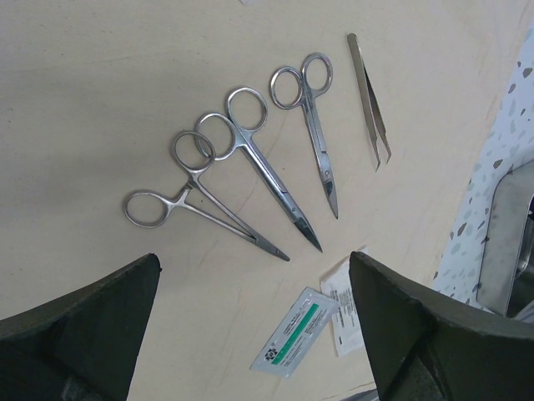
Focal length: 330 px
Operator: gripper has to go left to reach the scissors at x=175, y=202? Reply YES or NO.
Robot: YES
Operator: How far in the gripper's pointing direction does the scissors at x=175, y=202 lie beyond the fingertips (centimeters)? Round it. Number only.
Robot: 6
